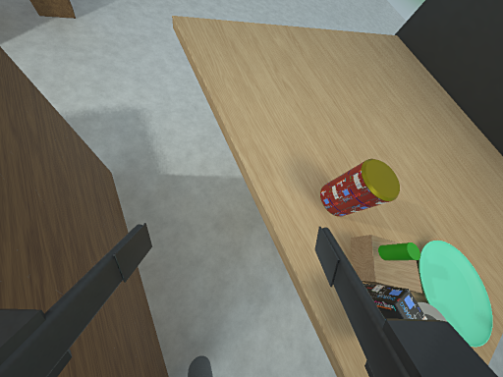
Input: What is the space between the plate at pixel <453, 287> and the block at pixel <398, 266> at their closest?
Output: Around 0.05 m.
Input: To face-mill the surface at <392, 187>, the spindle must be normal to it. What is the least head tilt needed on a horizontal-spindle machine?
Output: Around 90 deg.
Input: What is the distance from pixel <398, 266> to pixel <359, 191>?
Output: Around 0.15 m.
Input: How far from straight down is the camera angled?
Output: Around 28 deg.
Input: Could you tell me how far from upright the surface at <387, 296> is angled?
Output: Around 0 deg.
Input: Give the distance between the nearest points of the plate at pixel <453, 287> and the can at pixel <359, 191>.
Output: Around 0.17 m.
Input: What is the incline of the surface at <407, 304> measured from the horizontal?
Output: Around 0 deg.
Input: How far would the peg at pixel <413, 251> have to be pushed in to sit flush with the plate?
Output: Around 0.05 m.
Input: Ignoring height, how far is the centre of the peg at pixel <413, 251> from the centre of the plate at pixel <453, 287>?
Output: Around 0.22 m.
